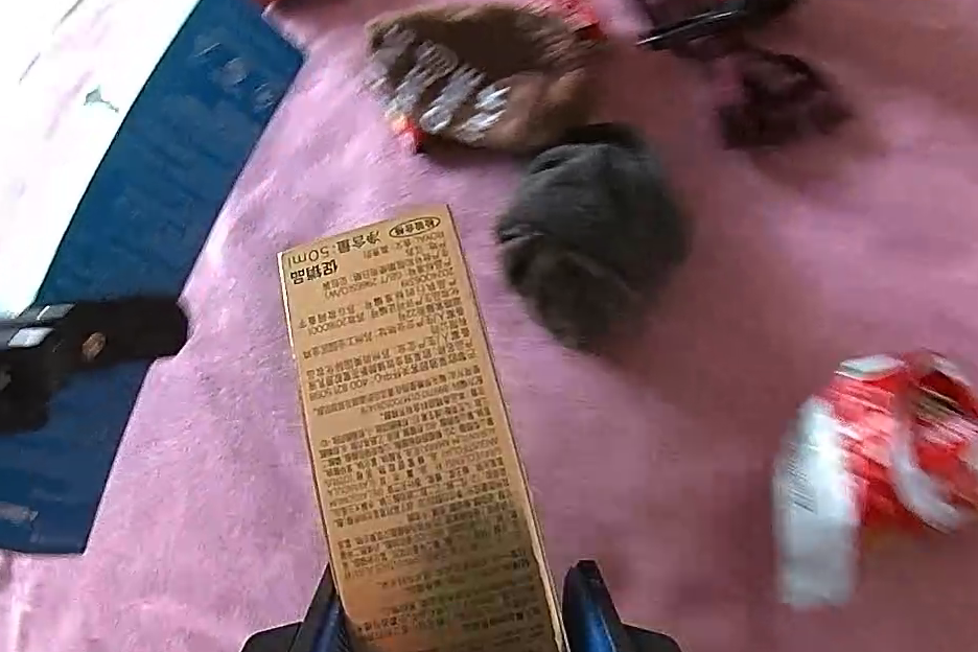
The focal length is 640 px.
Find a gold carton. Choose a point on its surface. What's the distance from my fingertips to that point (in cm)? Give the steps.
Where the fingertips would meet: pixel (462, 596), depth ≈ 12.9 cm
Gold carton: pixel (429, 512), depth ≈ 10.9 cm
Forward = object depth − fingertip depth = 10.9 − 12.9 = -2.0 cm
Right of the fingertips ≈ -0.6 cm
Down from the fingertips ≈ -2.1 cm
Distance = √(forward² + right² + down²) = √((-2.0)² + (-0.6)² + (-2.1)²) = 3.0 cm
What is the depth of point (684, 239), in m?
0.197
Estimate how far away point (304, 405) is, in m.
0.116
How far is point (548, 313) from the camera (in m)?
0.193
